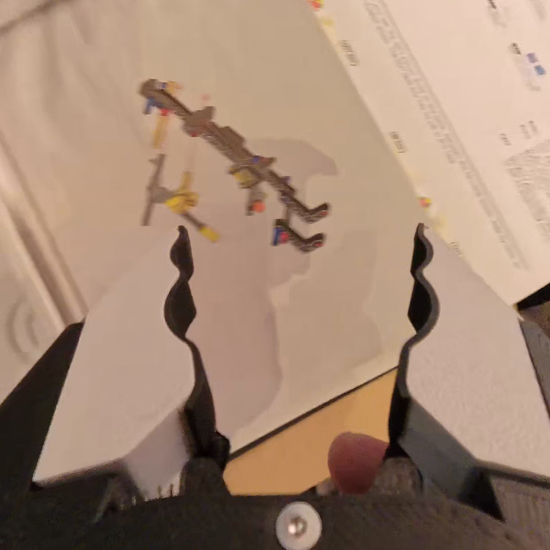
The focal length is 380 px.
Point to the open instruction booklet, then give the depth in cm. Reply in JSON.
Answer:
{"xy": [222, 113], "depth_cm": 21.5}

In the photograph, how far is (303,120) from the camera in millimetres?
211

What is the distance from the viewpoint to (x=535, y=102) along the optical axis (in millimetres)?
235

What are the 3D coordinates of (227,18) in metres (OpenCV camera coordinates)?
(-0.025, -0.146, 0.215)

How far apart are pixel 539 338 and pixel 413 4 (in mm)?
233

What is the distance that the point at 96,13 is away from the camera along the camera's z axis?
0.720ft

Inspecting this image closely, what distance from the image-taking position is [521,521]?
0.052 meters

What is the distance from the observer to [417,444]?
7.1cm

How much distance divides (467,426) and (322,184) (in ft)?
0.538

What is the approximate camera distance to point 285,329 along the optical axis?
0.681 feet

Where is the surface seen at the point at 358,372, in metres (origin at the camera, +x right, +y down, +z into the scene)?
(0.047, 0.052, 0.204)

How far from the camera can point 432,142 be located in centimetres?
21.2

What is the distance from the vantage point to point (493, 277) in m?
0.205

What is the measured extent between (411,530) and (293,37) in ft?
0.769
